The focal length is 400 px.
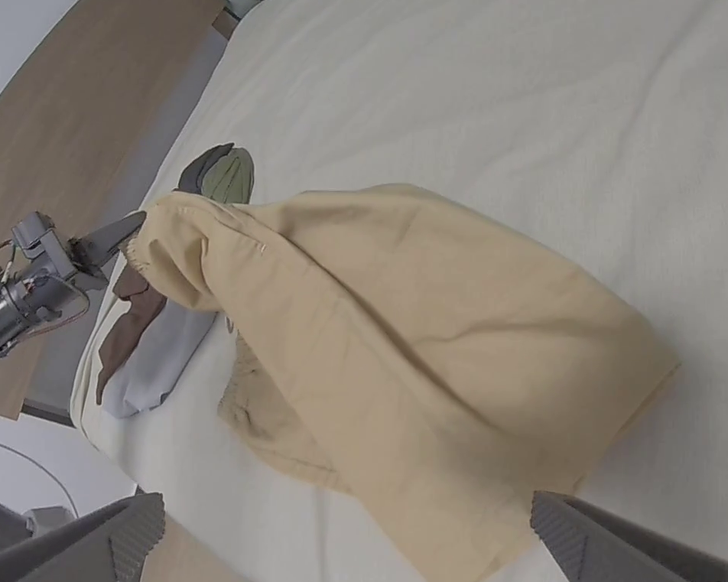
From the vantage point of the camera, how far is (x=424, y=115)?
0.435 m

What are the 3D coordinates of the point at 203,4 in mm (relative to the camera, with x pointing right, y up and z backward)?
(-555, 1017, -1153)

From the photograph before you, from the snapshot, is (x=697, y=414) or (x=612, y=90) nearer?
(x=697, y=414)

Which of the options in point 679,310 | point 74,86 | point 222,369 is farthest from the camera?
point 74,86

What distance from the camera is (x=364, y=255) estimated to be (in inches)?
12.06

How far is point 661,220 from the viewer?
238 mm

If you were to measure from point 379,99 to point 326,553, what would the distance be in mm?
522

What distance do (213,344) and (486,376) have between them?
392 mm

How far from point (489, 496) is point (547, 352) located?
0.091m

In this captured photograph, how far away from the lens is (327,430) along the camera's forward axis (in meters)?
0.285

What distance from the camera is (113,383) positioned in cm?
58.4

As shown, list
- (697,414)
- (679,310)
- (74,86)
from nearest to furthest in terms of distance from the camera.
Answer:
(697,414)
(679,310)
(74,86)

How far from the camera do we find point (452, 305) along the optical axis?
27.0cm

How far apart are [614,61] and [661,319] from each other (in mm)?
251

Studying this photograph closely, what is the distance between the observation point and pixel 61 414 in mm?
825

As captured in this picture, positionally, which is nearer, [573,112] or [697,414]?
[697,414]

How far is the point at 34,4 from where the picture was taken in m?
0.798

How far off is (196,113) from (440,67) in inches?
33.14

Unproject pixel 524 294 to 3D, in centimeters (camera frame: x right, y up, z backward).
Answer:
(10.4, -0.2, -24.7)

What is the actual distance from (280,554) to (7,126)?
3.733 ft

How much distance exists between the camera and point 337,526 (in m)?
0.298

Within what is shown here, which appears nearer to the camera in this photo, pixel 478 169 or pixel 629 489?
pixel 629 489

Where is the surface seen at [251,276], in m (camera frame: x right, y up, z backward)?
(-0.094, 0.012, -0.322)
